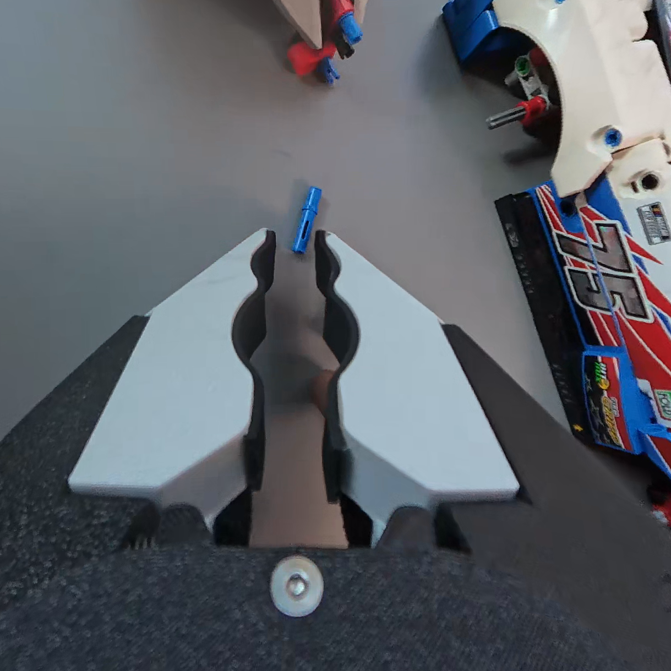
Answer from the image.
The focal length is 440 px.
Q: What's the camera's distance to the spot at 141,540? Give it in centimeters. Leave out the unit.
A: 6.3
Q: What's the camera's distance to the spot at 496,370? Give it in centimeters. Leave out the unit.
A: 8.7
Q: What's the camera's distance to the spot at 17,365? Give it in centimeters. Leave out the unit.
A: 13.0
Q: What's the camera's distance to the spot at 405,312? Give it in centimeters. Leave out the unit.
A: 9.9
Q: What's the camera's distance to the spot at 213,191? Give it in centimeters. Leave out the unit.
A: 14.5
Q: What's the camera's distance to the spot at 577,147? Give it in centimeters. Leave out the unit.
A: 14.0
